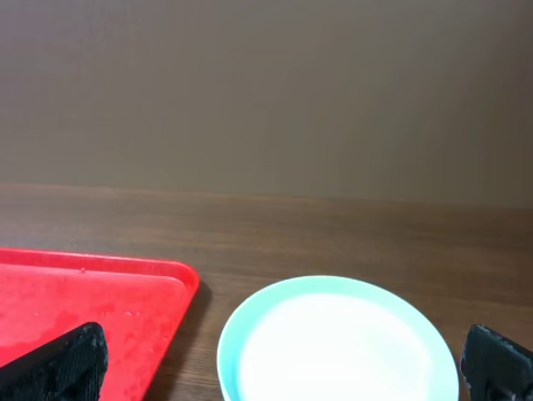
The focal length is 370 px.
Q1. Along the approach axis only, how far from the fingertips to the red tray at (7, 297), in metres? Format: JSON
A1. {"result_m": 0.235}

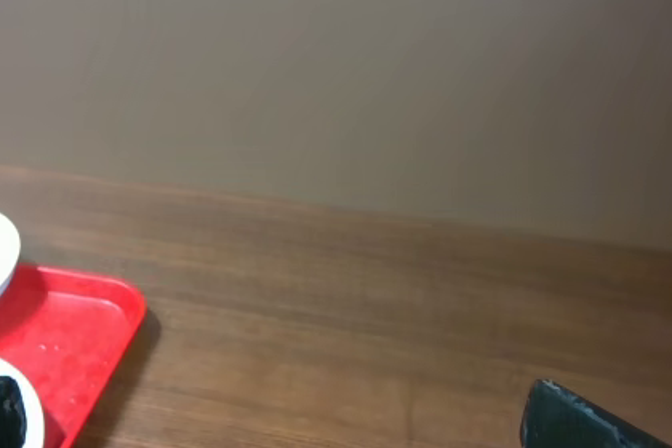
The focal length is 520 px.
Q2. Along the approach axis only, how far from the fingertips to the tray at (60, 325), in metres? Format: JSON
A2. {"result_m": 0.241}

